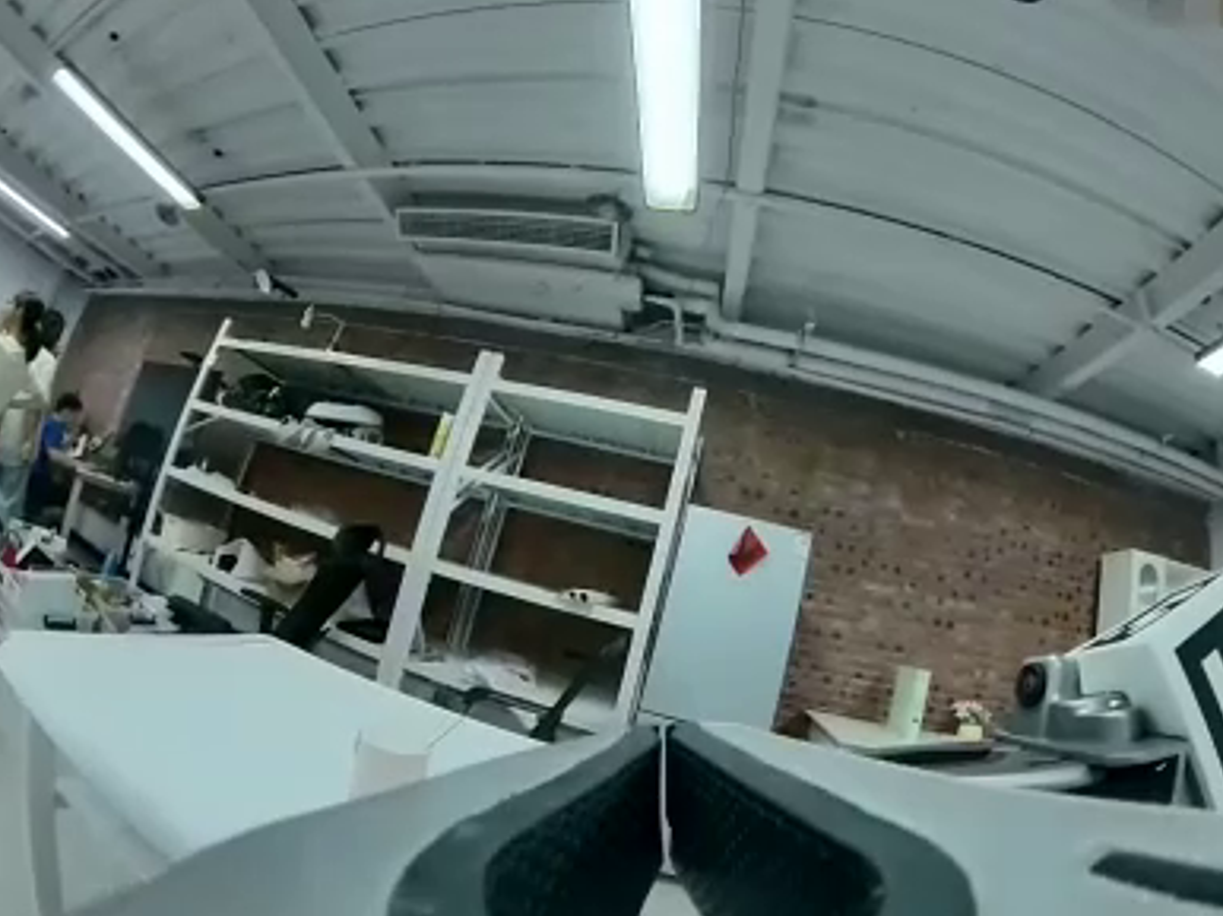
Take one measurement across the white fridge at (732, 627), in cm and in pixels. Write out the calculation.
Physical size ≈ 51.1 cm
Edge pixels: (664, 611), (790, 641)
Apparent size = √((790 − 664)² + (641 − 611)²) = 130 px
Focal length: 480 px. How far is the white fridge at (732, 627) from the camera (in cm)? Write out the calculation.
Depth = focal length × physical size / apparent size = 480 × 51.1 / 130 = 188.7 cm
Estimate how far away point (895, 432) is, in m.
2.587
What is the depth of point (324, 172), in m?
2.013
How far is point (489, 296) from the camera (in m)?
2.670
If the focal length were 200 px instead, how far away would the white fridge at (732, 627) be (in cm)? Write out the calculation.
Depth = focal length × physical size / apparent size = 200 × 51.1 / 130 = 78.6 cm
